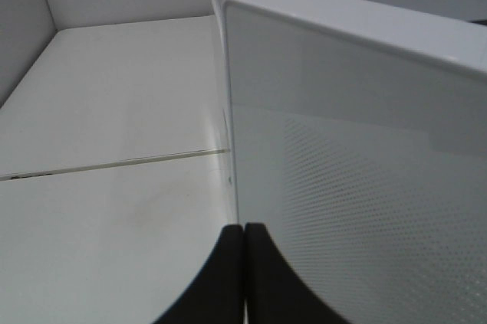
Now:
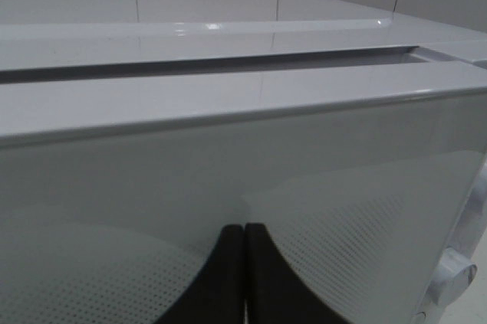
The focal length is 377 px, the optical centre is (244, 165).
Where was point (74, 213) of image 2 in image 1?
out of view
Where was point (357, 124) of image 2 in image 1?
out of view
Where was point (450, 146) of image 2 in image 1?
out of view
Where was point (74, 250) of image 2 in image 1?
out of view
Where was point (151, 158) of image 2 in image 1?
out of view
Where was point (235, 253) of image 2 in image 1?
on the gripper
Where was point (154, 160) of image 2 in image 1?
out of view
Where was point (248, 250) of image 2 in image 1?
on the gripper
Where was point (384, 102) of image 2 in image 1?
out of view
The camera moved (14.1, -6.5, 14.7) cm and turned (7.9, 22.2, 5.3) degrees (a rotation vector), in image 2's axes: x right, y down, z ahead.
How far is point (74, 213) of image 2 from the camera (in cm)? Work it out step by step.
Match in image 1: out of view, so can't triangulate
Estimated depth ~ 9.8 cm
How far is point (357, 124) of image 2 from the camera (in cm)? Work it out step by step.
Match in image 1: out of view, so can't triangulate
Estimated depth ~ 12.7 cm
